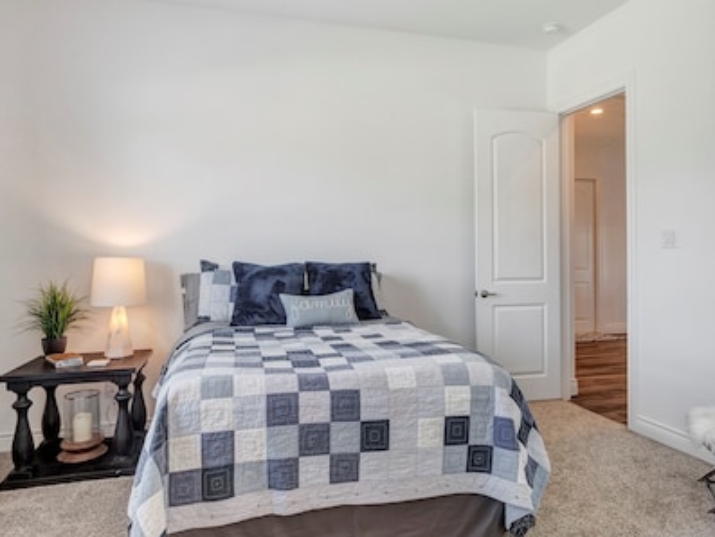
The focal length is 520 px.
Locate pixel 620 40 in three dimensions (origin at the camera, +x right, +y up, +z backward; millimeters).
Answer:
(1730, 1506, -3343)

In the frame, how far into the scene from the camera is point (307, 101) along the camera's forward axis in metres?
3.57

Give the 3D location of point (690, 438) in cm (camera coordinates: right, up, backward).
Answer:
(169, -86, -267)

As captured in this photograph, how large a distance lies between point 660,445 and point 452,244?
5.93 ft

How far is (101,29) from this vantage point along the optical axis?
3.20 metres

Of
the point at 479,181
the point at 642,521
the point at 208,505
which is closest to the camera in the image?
the point at 208,505

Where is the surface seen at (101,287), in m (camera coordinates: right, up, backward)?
(-1.42, -0.10, -2.88)

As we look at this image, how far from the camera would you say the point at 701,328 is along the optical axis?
2.90m

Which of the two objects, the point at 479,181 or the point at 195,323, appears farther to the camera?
the point at 479,181

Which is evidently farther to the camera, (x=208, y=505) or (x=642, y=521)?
(x=642, y=521)

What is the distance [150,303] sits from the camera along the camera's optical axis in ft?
10.9

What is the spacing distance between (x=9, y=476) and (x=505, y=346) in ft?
10.1

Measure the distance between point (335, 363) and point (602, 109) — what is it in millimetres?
4500

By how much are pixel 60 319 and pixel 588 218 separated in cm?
610

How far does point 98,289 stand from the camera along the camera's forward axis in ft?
9.47

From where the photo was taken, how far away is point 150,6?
10.7 ft

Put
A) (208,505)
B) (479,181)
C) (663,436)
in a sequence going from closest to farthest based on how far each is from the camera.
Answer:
(208,505), (663,436), (479,181)

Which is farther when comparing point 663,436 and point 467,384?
point 663,436

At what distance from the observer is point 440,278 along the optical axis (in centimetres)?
387

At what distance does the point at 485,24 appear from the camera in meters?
3.58

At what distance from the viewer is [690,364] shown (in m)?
2.96

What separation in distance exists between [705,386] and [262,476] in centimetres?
251

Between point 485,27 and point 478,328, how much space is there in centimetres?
216
